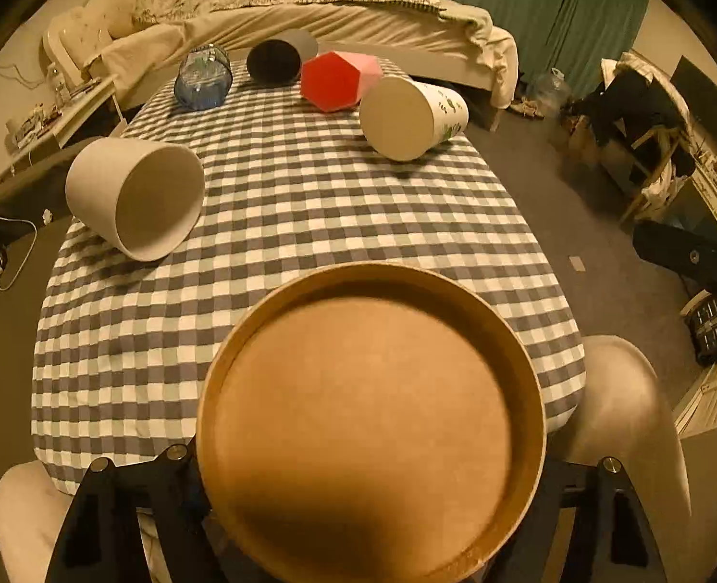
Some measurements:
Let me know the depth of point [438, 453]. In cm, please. 8.3 cm
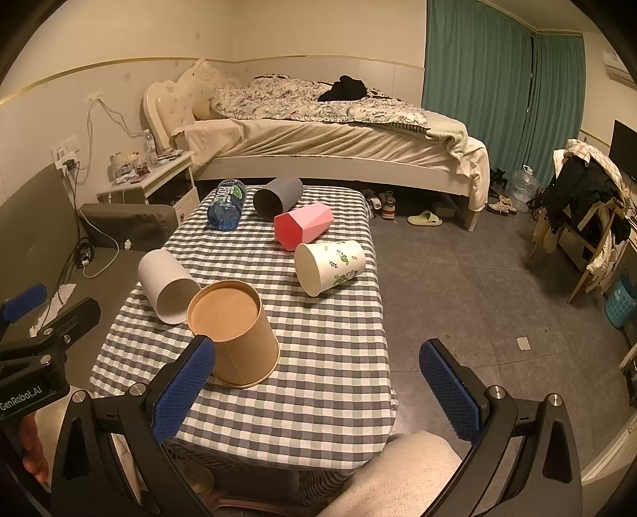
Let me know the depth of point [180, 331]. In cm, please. 28.4 cm
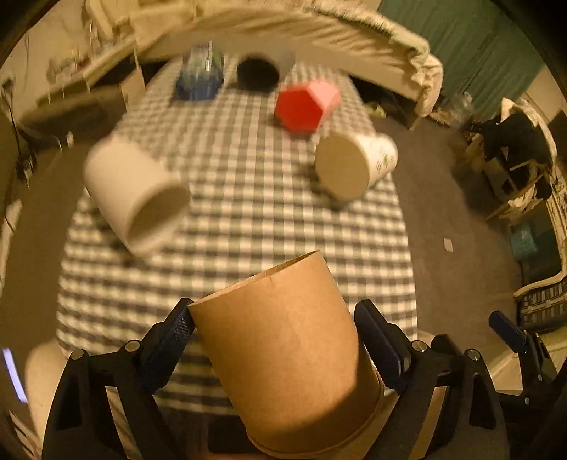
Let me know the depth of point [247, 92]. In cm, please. 28.4 cm
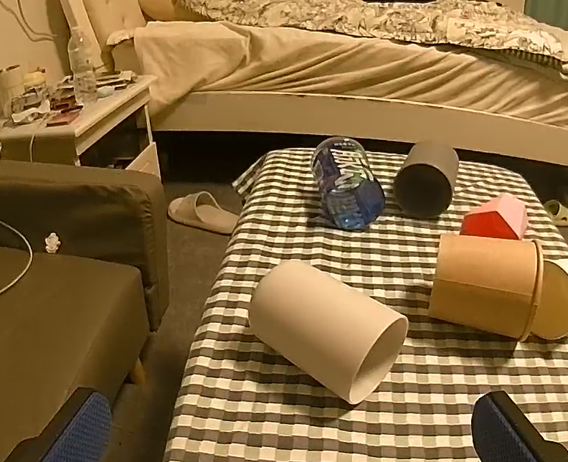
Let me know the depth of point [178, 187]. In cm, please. 160.9 cm
